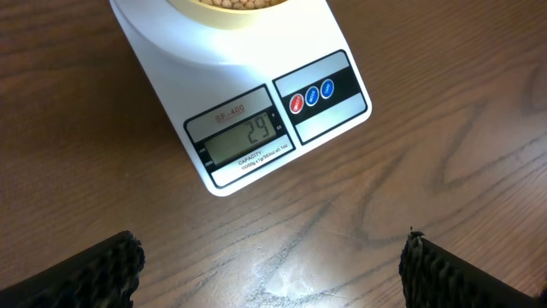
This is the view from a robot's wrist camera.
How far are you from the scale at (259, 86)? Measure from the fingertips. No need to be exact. 14 centimeters
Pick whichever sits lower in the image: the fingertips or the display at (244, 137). the fingertips
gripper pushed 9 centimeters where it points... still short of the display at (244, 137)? yes
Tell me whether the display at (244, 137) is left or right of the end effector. left
